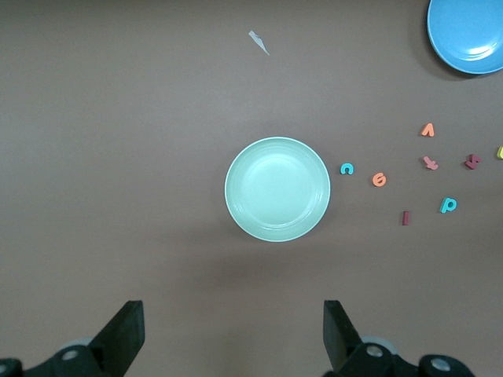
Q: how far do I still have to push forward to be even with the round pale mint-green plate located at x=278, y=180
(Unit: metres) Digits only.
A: 0.430
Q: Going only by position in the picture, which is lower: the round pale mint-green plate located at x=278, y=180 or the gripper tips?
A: the gripper tips
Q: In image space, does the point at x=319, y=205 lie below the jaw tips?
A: no
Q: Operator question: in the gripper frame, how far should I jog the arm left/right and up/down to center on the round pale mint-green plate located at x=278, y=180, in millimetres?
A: 57 right, 47 up
